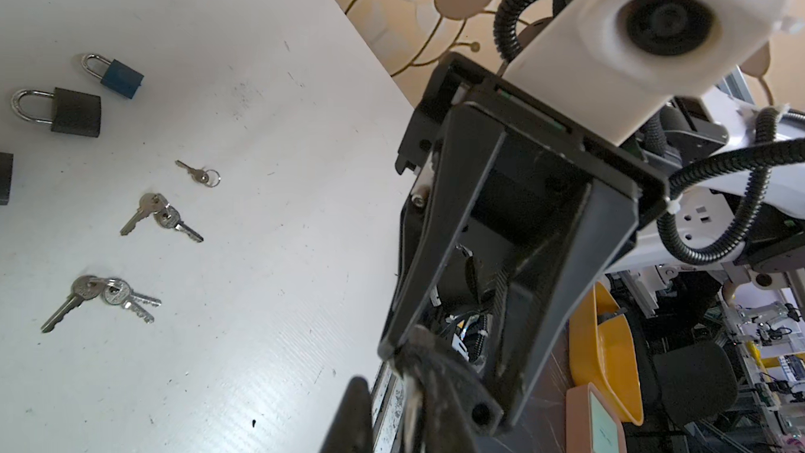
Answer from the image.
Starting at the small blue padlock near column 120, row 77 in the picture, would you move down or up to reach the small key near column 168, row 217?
Down.
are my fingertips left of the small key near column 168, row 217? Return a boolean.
False
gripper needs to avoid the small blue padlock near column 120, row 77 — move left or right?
Right.
